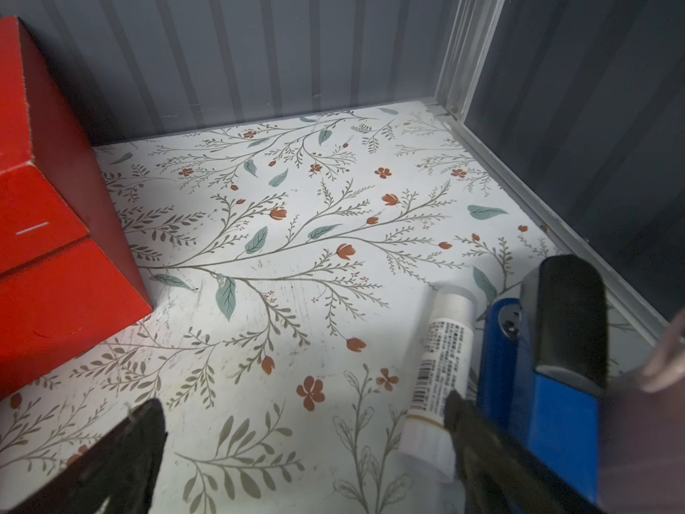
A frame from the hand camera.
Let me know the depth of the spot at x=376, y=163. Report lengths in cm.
Roughly 32.0 centimetres from the viewpoint.
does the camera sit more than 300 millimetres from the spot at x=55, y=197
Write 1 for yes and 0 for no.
0
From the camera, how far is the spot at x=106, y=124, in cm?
35.9 centimetres, roughly.
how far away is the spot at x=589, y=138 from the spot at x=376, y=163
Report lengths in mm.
approx 196 millimetres
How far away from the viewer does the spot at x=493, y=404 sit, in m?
About 0.169 metres from the camera.
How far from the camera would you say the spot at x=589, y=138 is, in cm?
29.8 centimetres.
